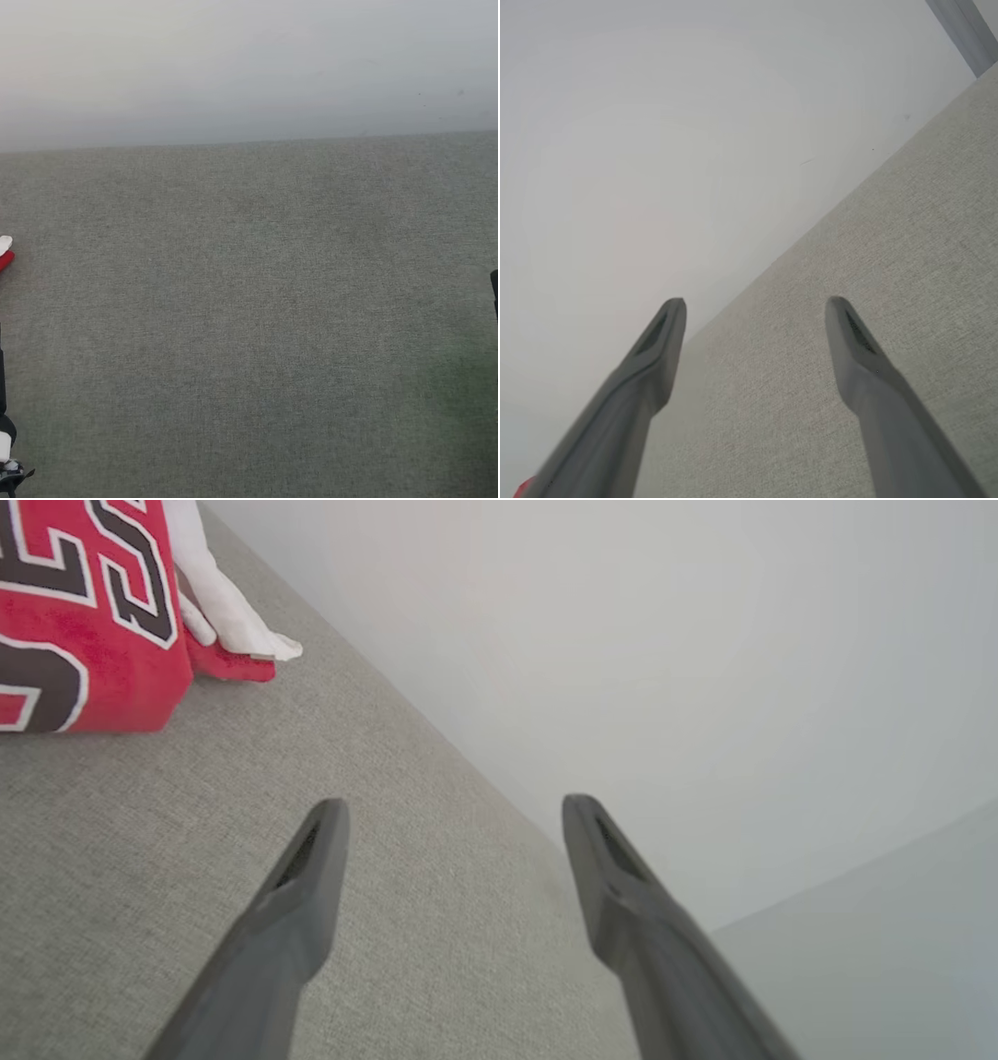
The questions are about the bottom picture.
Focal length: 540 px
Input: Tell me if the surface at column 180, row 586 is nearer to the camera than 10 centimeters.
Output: No.
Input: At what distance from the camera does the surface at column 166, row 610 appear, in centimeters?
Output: 18.0 centimeters, roughly.
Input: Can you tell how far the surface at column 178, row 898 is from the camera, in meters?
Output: It's about 0.189 meters away.
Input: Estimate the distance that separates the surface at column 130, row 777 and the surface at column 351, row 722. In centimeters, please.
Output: roughly 15.0 centimeters
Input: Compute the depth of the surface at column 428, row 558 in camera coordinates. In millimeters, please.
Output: Estimated at 516 millimeters.
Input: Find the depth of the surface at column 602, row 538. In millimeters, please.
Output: Its depth is about 511 millimeters.
